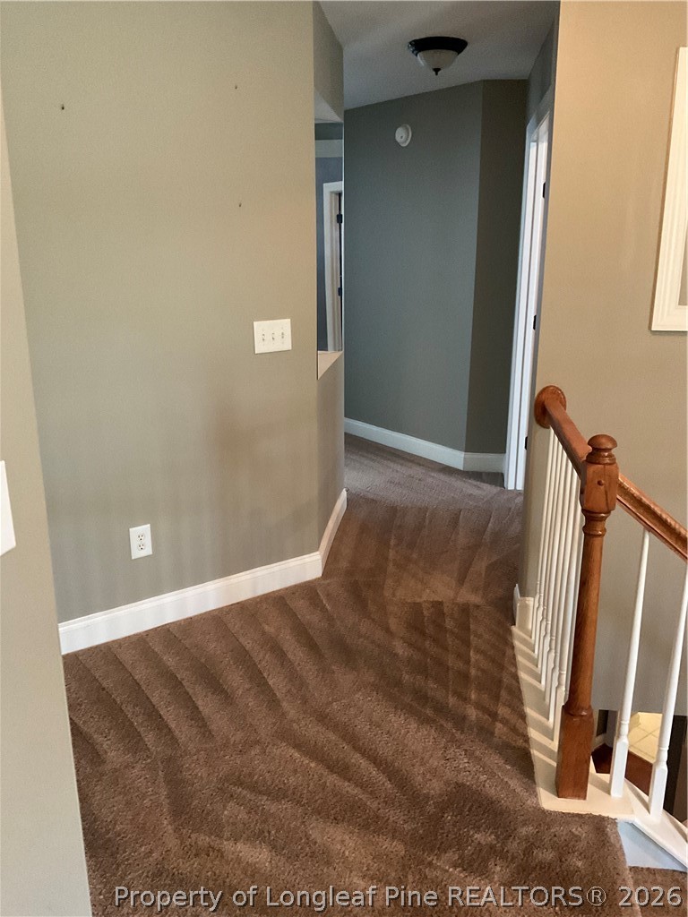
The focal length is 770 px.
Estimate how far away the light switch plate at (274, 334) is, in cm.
312.9
